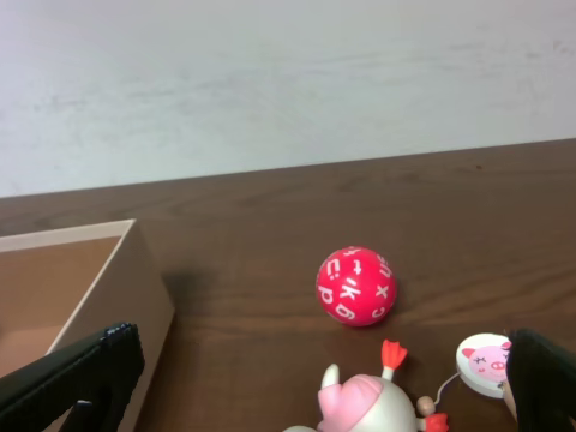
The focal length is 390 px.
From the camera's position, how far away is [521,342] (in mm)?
87

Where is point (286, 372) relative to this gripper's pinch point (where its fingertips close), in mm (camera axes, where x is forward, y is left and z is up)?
(198, 8, -83)

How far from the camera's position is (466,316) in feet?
0.995

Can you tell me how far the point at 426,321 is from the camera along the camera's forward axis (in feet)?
1.009

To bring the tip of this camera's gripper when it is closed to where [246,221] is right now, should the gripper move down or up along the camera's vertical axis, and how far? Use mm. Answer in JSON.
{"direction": "up", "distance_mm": 28}

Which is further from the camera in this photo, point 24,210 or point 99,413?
point 24,210

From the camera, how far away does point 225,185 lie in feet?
1.964

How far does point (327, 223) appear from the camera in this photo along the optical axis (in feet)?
1.508

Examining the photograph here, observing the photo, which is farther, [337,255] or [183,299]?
[183,299]

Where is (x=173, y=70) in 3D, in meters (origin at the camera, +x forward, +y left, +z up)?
(0.562, 0.160, 0.206)

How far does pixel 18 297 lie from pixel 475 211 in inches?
18.06

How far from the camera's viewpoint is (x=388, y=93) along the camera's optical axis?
1.794 ft

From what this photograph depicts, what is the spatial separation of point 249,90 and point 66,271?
34.6 cm

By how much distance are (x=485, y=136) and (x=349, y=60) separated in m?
0.235

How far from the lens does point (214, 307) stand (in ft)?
1.208

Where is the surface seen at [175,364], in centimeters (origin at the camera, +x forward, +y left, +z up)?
(31.9, 8.9, -11.9)

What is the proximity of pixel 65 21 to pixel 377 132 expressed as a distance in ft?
1.496

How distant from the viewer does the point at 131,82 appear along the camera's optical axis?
57.7cm

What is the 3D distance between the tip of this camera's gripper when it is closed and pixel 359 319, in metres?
0.205

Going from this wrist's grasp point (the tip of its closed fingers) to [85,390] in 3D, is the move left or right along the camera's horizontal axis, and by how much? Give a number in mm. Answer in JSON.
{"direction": "left", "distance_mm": 46}

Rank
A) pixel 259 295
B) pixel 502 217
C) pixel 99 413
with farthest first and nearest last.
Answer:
pixel 502 217, pixel 259 295, pixel 99 413

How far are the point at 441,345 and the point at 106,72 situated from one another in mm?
561

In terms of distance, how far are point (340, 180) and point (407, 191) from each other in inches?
3.97

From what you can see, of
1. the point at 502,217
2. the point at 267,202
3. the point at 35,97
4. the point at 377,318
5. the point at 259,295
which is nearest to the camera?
the point at 377,318

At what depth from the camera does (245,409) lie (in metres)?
0.272

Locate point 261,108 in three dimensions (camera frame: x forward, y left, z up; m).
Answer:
(0.578, 0.038, 0.158)

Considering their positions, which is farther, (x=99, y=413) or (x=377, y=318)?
(x=377, y=318)
